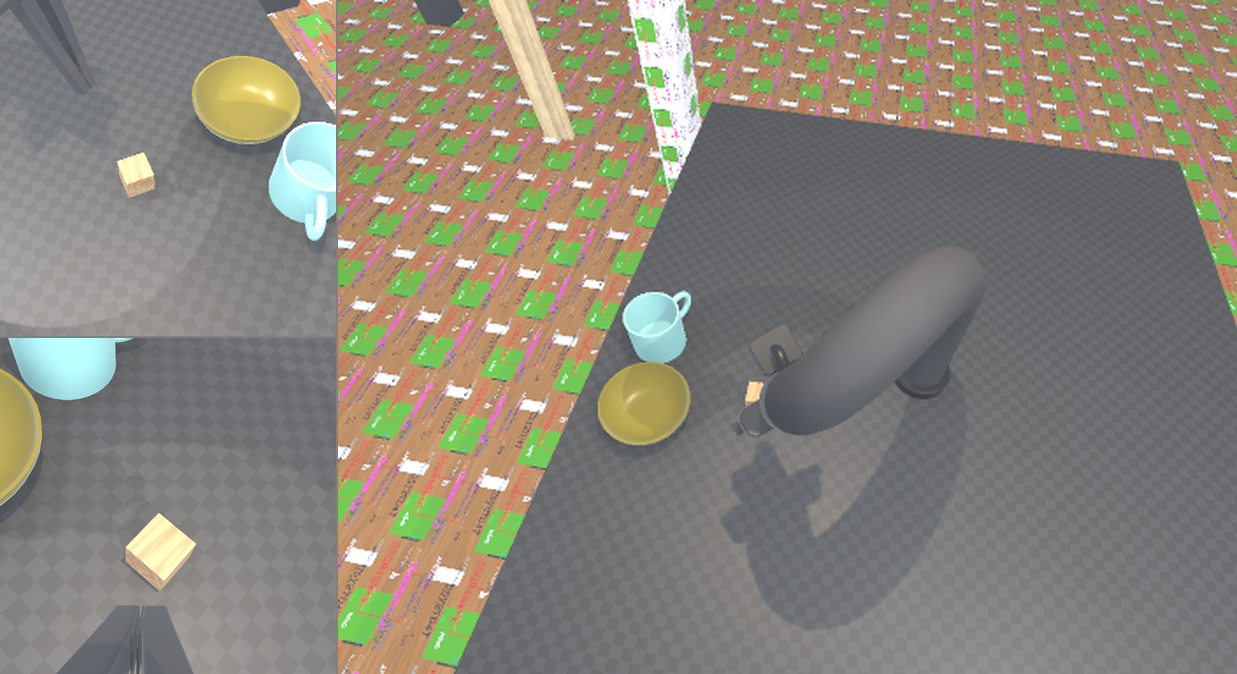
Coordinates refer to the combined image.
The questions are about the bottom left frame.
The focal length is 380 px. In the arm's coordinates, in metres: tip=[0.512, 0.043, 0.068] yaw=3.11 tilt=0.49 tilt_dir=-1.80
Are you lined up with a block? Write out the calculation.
Block: at (159, 551)
Going straight down, the gripper lands at: (134, 647)
Gap right in the picture ≈ 0.013 m
Gap up in the picture ≈ 0.055 m
Picture right, in the arm's axes = (cos(yaw), sin(yaw)) = (cos(3.11), sin(3.11)) = (-1.000, 0.032)
Picture up, in the arm's axes = (-sin(yaw), cos(yaw)) = (-0.032, -1.000)
Move = gap right × picture right + gap up × picture up = 0.013 × (-1.000, 0.032) + 0.055 × (-0.032, -1.000) = (-0.015, -0.055) m
Goal = tip + move = (0.512, 0.043) + (-0.015, -0.055) = (0.497, -0.012) m
Length of the move = √((-0.015)² + (-0.055)²) = 0.057 m
Lined up (within 0.02 m)? 0.057 ≥ 0.02, so no
